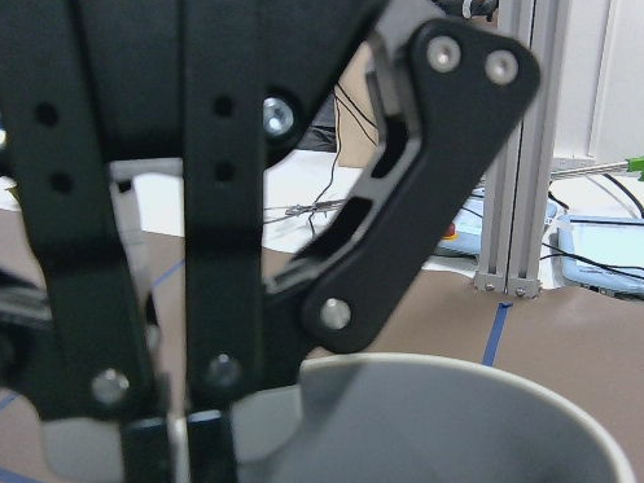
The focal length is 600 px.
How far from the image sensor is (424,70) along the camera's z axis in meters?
0.09

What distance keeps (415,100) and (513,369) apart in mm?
496

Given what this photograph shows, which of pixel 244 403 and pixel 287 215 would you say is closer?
pixel 244 403

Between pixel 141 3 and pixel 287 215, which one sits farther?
pixel 287 215

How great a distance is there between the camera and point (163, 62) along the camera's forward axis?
8.4 centimetres

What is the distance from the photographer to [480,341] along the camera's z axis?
58.3cm

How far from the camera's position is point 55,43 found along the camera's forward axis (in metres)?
0.08

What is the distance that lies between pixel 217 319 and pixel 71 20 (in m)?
0.05

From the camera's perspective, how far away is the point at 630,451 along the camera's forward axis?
1.469 feet

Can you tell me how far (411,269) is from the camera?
100 millimetres

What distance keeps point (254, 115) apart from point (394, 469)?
110 mm

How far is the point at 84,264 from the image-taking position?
8.8 cm

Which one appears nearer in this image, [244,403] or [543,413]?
[244,403]

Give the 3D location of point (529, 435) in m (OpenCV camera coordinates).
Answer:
(0.050, 0.047, 0.141)

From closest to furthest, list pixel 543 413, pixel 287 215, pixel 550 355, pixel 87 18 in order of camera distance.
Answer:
pixel 87 18, pixel 543 413, pixel 550 355, pixel 287 215

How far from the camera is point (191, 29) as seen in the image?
3.22 inches

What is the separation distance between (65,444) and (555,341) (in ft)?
1.81

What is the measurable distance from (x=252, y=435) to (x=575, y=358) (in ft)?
1.71

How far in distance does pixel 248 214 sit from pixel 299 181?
1.21 metres

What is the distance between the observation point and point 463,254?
3.027ft

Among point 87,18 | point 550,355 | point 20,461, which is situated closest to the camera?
point 87,18

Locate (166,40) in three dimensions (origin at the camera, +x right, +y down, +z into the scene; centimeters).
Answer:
(-2.1, -2.8, 8.4)

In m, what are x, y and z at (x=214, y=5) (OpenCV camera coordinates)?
(-0.014, -0.032, 0.081)
